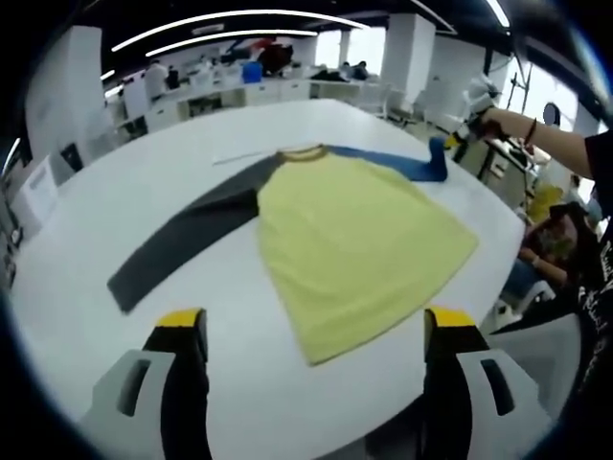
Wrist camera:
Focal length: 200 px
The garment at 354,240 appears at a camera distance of 295 millimetres.
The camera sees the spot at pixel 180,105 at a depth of 1625 millimetres.
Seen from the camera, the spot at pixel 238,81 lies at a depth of 1769 millimetres.
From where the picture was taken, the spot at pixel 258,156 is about 469 millimetres away.
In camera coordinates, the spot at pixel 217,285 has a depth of 231 millimetres.
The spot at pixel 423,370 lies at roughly 163 millimetres from the camera.
